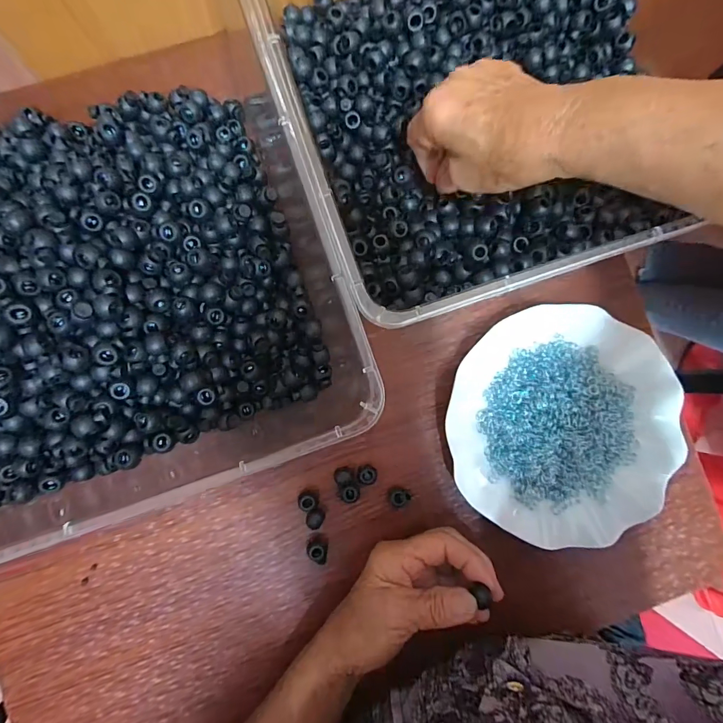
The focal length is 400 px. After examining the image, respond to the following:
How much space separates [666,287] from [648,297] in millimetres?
42

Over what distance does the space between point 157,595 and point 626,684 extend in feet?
1.012

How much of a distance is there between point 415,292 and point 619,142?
0.138 m

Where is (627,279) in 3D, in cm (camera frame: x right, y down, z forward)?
(22.7, -7.0, 33.6)

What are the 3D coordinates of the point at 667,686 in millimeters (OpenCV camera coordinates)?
(132, 141, 171)

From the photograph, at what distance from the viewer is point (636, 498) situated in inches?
12.17

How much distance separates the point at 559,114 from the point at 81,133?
32.5cm

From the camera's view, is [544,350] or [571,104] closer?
[571,104]

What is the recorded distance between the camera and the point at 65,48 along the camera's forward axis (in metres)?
0.304

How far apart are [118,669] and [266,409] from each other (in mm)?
229

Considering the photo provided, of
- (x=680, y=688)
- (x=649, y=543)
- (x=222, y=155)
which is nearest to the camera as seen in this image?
(x=680, y=688)

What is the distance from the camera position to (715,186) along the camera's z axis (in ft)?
0.551

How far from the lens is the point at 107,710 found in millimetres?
300

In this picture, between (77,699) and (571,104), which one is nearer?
(571,104)

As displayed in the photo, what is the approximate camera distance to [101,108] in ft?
0.956

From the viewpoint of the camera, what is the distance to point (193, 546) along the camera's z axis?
31.0cm

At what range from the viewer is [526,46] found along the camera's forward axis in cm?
29.8

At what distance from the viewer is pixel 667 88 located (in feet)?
0.562

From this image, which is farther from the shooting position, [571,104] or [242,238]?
[242,238]

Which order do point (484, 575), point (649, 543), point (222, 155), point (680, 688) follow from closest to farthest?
1. point (680, 688)
2. point (484, 575)
3. point (222, 155)
4. point (649, 543)

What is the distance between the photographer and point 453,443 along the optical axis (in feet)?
1.003

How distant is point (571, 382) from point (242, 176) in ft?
0.973

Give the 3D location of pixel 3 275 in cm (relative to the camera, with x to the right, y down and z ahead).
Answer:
(-21.7, -5.2, 23.9)
